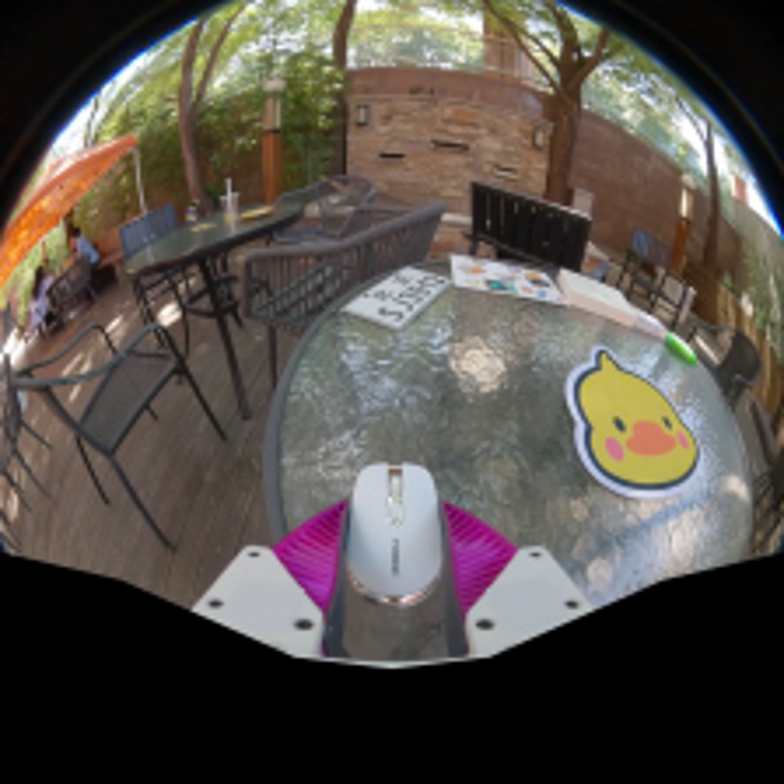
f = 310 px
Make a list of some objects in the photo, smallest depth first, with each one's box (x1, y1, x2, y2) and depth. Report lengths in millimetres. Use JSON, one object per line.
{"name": "white card with letters", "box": [343, 266, 452, 329], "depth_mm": 410}
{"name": "white book", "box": [556, 270, 637, 326], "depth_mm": 446}
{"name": "drink cup", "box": [220, 192, 238, 217], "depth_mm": 933}
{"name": "gray wicker chair", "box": [273, 175, 374, 245], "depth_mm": 2081}

